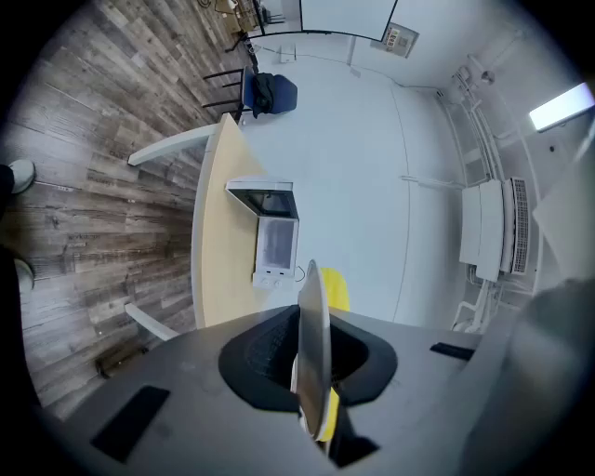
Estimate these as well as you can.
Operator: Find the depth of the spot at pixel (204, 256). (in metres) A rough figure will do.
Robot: 0.37 metres
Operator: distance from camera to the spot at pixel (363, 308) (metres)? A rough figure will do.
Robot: 1.27 metres
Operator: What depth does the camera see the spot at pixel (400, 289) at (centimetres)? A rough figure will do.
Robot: 124 centimetres
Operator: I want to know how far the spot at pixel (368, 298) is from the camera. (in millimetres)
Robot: 1263 millimetres
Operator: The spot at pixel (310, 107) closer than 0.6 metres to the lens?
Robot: No
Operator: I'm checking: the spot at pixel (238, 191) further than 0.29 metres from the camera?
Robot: Yes
